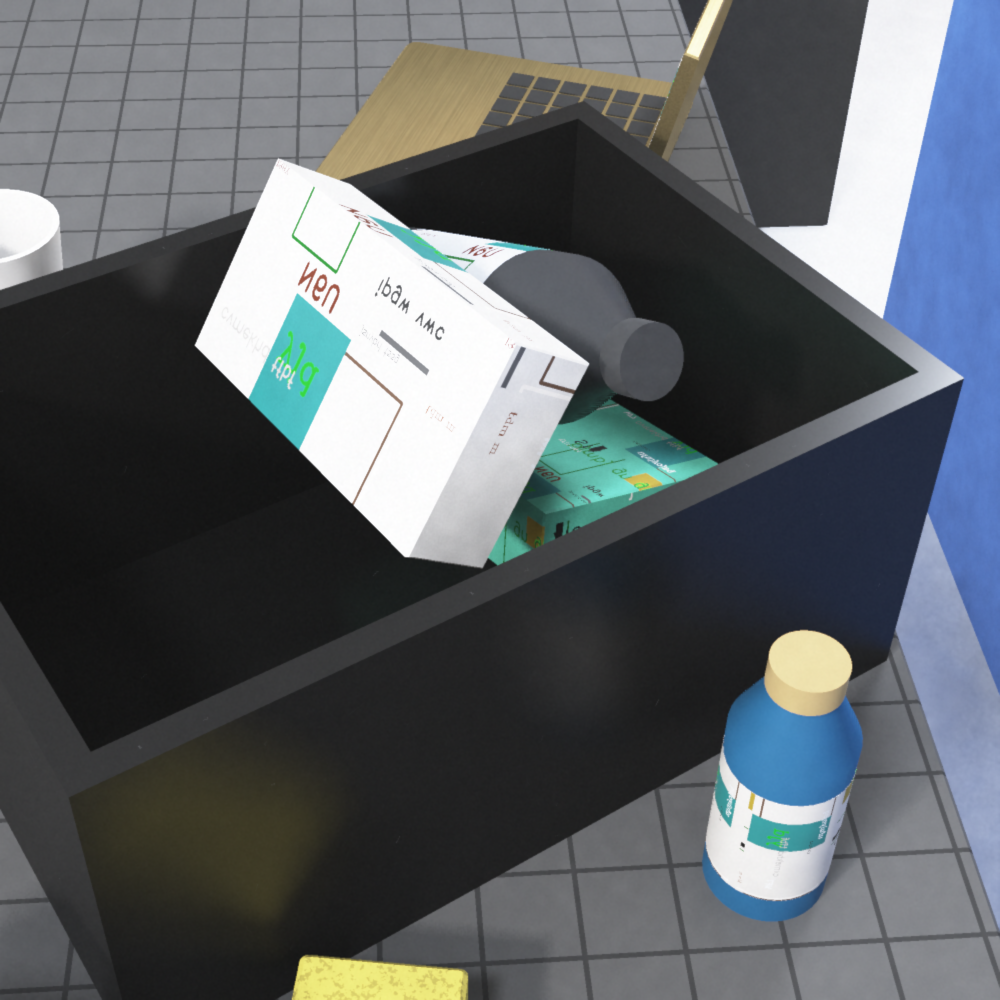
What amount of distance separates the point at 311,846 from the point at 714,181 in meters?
0.63

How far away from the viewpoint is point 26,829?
0.63 m

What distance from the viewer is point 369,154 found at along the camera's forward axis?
41.94 inches

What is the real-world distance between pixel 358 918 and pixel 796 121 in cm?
158.5

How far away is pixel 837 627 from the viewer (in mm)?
716

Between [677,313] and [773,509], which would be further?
[677,313]

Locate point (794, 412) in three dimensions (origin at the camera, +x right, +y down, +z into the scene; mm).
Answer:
(133, -40, 733)

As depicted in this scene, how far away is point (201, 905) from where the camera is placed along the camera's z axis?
564mm

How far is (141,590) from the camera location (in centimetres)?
78.5

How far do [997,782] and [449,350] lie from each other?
3.415 feet

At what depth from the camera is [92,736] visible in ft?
2.36

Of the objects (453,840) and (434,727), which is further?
(453,840)

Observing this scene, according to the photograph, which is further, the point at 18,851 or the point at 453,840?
the point at 18,851

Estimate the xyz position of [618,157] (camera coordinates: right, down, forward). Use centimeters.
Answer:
(5.7, -16.4, 77.6)

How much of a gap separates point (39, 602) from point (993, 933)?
455 millimetres

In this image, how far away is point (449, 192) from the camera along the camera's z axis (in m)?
0.77

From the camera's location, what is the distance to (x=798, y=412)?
730mm
